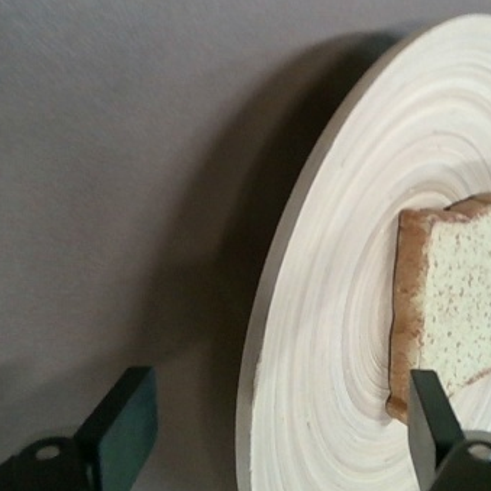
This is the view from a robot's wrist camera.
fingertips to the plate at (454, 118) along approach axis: 13.6 centimetres
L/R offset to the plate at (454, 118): 8.2 centimetres to the right
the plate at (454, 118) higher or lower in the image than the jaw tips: higher
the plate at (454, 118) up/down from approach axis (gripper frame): 9.3 centimetres up
